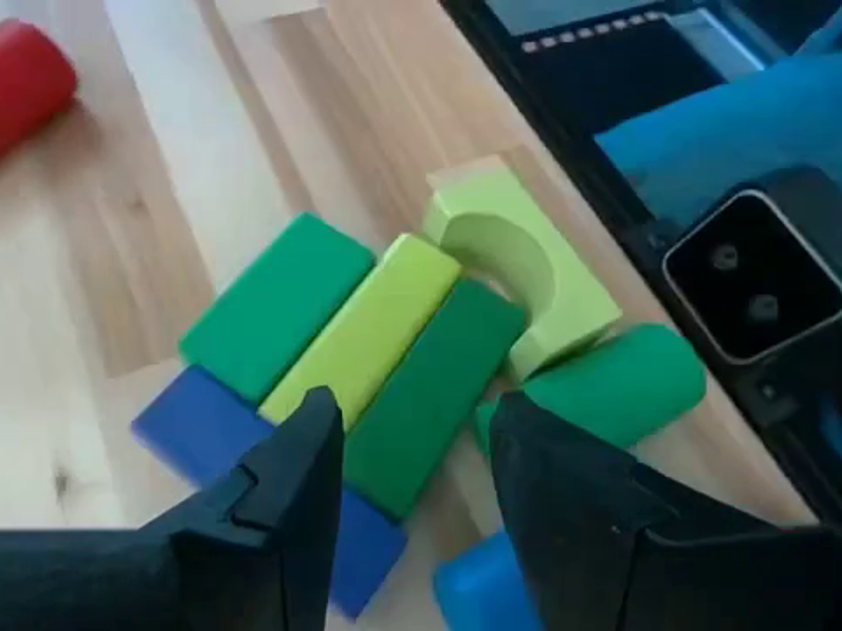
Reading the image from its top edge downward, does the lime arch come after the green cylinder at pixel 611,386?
no
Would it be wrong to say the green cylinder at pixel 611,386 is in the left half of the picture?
yes
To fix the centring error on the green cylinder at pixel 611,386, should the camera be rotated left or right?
right
